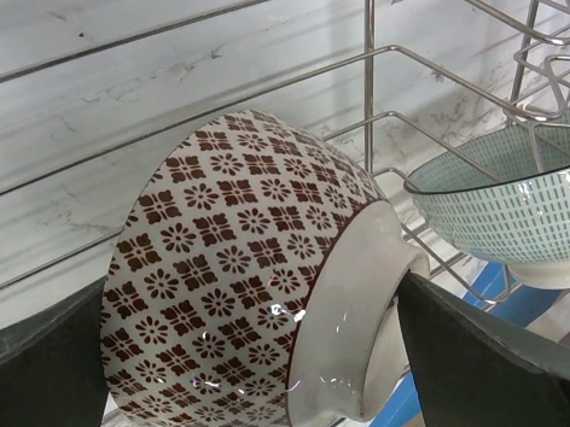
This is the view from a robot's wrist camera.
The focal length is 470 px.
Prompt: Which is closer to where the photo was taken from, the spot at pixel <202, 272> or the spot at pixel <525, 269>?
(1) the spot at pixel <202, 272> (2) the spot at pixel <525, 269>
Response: 1

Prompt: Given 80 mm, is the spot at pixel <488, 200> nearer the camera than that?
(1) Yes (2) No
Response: 2

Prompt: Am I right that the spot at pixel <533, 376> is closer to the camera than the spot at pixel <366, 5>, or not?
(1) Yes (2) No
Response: 1

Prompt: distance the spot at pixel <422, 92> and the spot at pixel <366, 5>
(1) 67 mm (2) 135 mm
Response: 1

